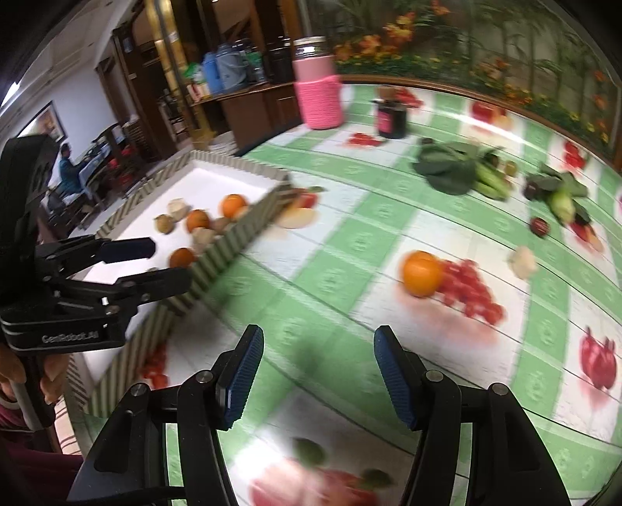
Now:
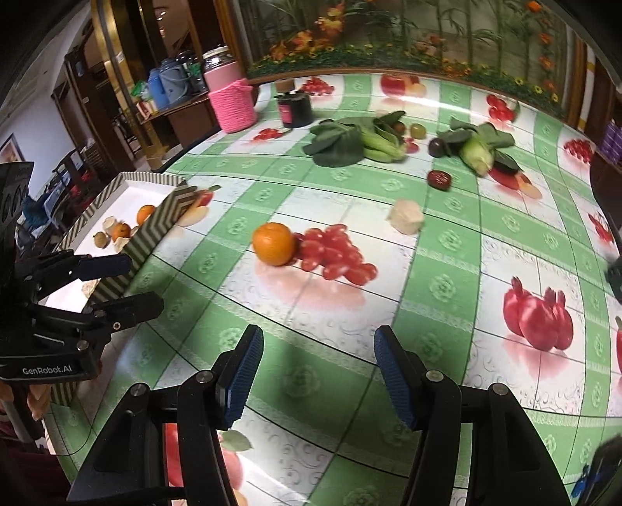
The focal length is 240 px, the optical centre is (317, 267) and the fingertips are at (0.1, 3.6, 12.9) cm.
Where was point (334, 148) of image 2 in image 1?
[448, 173]
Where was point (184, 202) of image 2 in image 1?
[283, 200]
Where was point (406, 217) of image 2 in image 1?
[526, 264]
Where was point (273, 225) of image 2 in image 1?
[425, 255]
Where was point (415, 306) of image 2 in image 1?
[530, 348]
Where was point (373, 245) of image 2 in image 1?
[498, 286]
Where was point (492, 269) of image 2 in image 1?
[575, 317]
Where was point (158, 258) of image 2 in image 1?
[253, 261]
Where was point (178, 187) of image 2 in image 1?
[283, 181]
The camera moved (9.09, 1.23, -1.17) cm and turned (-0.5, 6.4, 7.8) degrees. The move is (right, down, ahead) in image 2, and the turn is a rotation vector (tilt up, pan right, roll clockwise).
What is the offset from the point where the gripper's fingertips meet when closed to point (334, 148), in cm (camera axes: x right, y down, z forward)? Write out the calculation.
Same point in image 1: (448, 173)
Lens distortion: too large to triangulate
Depth ≈ 26.3 cm
Right of the camera ≈ 2.0 cm
Down from the camera ≈ -14.4 cm
Offset = (right, down, depth) - fingertips = (2.0, -14.4, 26.3) - (0.1, 3.6, 12.9) = (1.9, -18.0, 13.4) cm
Between the fingers? no
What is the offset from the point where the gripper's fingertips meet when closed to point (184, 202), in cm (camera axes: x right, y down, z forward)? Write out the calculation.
Same point in image 1: (283, 200)
Lens distortion: too large to triangulate
Depth ≈ 25.4 cm
Right of the camera ≈ -16.4 cm
Down from the camera ≈ -8.0 cm
Offset = (right, down, depth) - fingertips = (-16.4, -8.0, 25.4) - (0.1, 3.6, 12.9) = (-16.5, -11.6, 12.5) cm
Between the fingers? no
